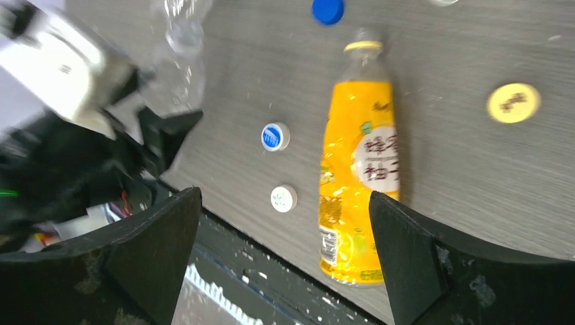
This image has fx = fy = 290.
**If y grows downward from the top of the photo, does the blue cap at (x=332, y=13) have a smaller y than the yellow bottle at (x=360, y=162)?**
yes

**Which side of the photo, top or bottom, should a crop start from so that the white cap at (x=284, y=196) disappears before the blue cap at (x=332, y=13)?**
bottom

